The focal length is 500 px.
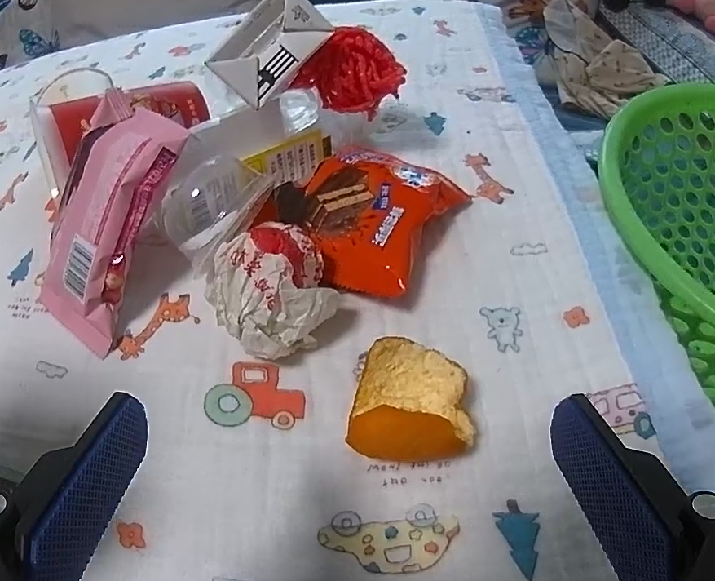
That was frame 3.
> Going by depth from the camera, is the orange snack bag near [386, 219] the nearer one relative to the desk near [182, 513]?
Nope
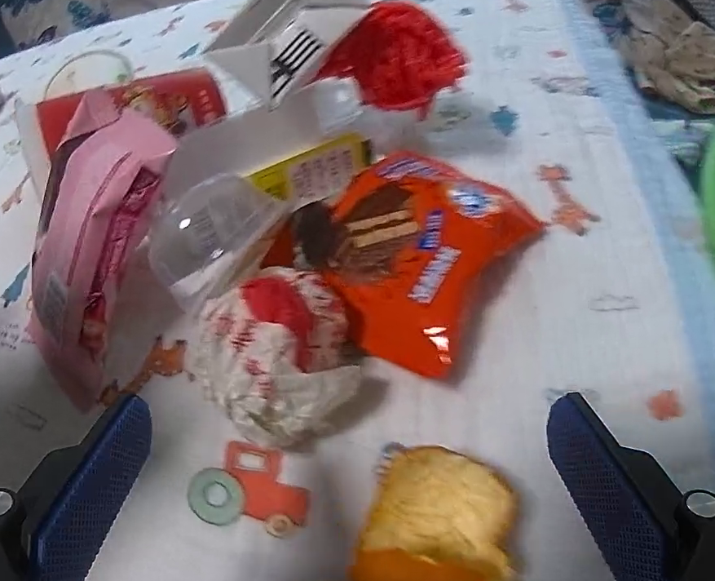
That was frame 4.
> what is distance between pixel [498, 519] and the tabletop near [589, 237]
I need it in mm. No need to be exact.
142 mm
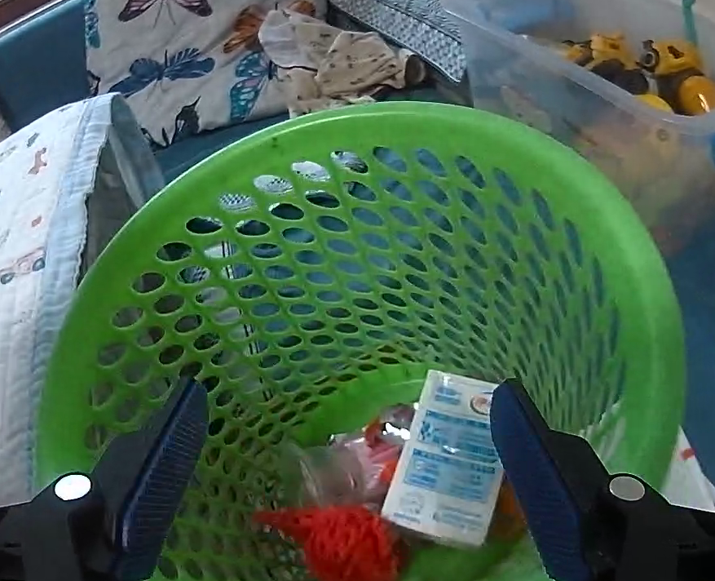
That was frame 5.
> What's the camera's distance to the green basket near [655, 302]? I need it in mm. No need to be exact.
150 mm
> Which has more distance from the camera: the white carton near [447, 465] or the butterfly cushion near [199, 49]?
The butterfly cushion
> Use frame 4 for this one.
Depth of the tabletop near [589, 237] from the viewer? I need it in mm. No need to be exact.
218 mm
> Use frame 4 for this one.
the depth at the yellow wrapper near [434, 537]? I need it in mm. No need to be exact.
127 mm
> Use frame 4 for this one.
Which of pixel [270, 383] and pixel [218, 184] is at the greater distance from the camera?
Pixel [218, 184]
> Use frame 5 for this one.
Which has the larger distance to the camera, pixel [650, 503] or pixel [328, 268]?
Pixel [328, 268]
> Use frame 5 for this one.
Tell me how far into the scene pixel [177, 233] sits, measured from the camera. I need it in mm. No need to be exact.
267 mm
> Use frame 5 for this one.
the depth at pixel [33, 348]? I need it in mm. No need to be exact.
247 mm
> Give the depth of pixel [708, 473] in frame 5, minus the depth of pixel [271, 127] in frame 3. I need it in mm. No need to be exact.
94 mm
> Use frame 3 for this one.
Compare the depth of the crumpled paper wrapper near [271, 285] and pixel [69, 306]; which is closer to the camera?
The crumpled paper wrapper near [271, 285]
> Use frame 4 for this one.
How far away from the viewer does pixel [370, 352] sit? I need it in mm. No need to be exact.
197 mm
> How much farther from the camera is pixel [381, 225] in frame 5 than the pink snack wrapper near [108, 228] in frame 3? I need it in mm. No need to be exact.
87 mm
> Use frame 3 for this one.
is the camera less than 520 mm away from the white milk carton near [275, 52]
Yep
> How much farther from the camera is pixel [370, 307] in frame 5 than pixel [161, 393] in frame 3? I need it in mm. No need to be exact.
148 mm
